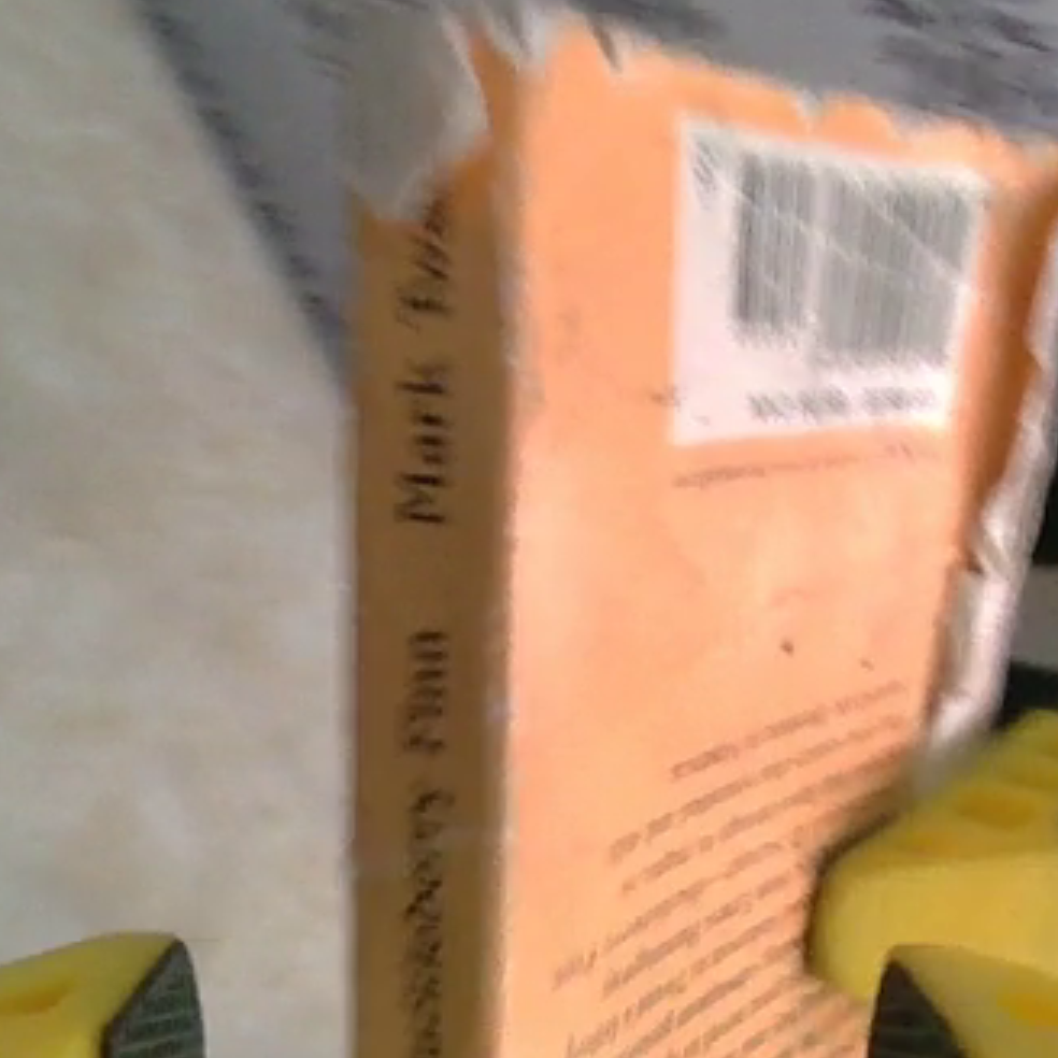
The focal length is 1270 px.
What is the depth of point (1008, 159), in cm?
15.9
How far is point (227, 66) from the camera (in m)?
0.72
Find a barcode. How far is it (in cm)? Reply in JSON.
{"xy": [849, 256], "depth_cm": 14.2}
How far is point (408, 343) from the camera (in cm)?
11.2
